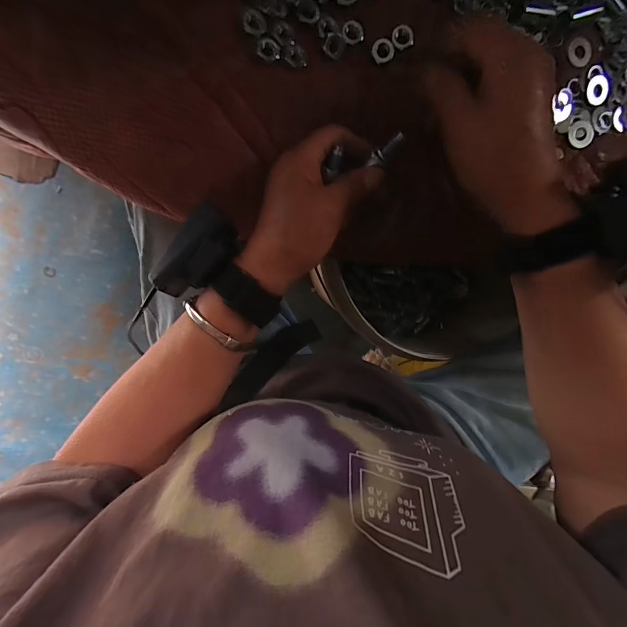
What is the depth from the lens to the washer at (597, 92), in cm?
29.4
